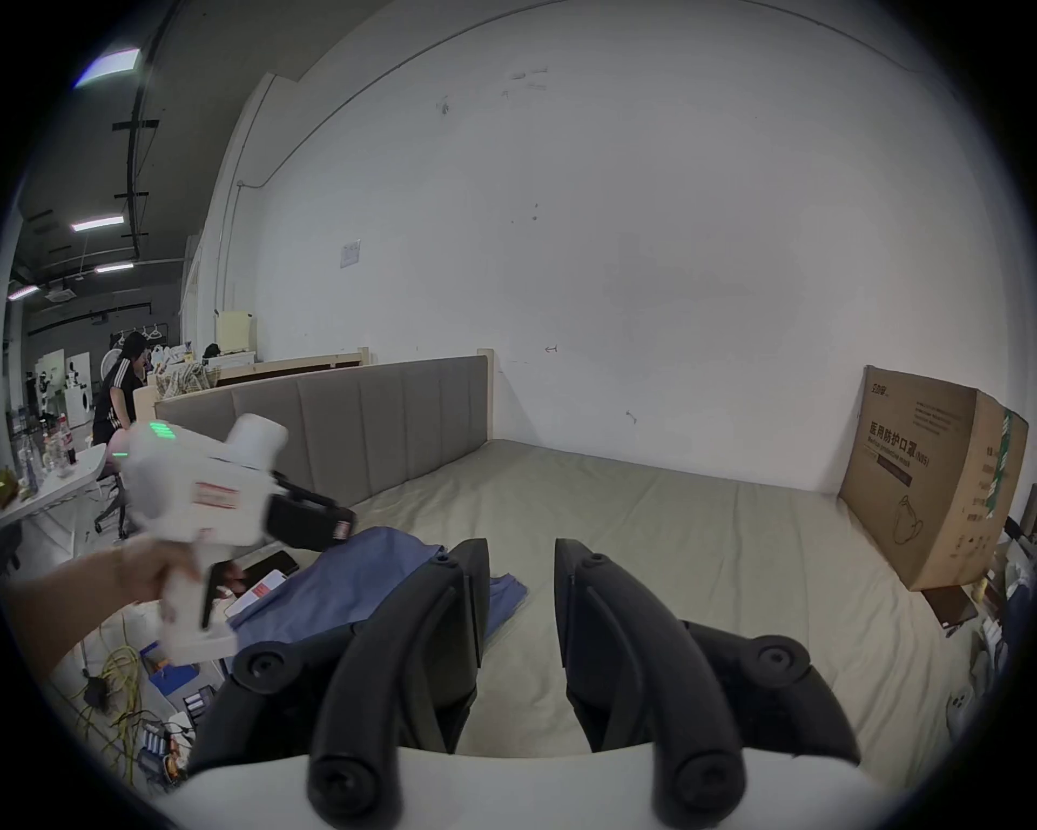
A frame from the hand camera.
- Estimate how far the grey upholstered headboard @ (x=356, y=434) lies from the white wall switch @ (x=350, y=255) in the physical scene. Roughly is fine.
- around 1531 millimeters
